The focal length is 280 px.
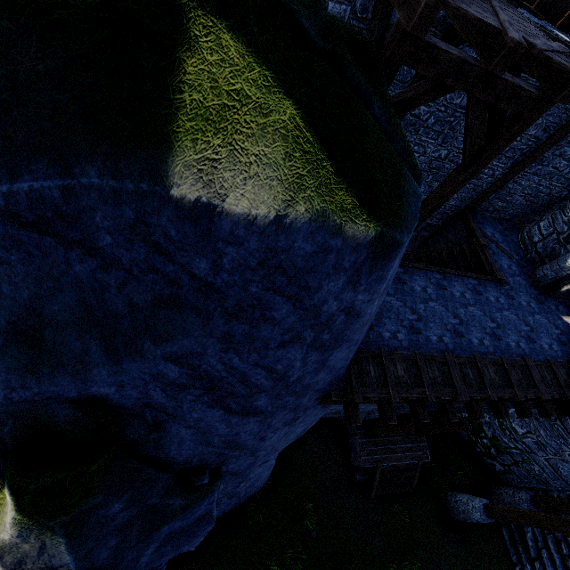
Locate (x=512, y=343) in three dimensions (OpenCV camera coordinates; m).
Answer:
(6.81, 1.74, 8.52)

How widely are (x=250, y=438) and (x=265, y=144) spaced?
5391 millimetres

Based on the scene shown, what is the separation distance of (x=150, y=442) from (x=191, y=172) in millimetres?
4545

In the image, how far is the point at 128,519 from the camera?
4891mm

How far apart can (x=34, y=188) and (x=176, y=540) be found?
7707 millimetres

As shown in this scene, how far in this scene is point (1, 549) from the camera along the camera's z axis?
4.45 m

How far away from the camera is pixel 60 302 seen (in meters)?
3.29

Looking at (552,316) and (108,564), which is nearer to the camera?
(108,564)

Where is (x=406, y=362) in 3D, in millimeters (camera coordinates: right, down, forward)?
(2949, 1869, 6914)

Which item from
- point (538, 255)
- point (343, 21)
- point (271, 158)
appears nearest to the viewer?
point (271, 158)

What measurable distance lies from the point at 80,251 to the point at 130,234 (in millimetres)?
602

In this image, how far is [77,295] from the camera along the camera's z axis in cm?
329

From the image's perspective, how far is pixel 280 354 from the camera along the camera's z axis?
416 centimetres

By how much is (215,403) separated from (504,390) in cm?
748

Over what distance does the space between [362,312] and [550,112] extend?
912cm

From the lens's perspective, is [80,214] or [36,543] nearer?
[80,214]

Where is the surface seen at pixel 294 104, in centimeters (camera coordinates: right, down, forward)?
(9, -176, 278)

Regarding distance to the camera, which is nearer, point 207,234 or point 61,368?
point 207,234

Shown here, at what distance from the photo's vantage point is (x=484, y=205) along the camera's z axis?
37.0ft

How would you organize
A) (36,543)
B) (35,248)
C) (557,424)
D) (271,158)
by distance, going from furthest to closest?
(557,424)
(36,543)
(35,248)
(271,158)

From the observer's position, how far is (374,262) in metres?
3.54

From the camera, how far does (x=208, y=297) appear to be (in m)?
3.47

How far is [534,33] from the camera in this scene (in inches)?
167
